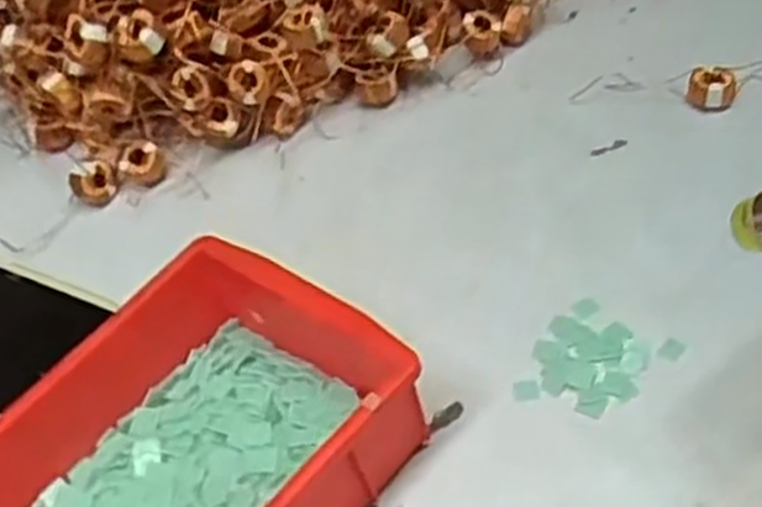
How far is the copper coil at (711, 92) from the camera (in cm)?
52.9
